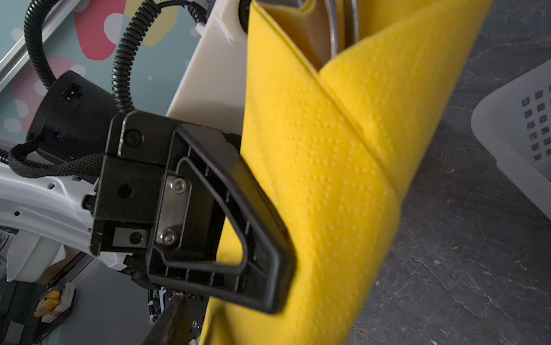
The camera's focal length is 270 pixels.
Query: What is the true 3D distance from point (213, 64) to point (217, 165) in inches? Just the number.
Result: 2.4
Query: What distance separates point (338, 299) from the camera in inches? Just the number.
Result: 2.5
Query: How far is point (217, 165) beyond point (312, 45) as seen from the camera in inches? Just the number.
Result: 0.8
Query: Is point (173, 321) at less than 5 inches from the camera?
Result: Yes.
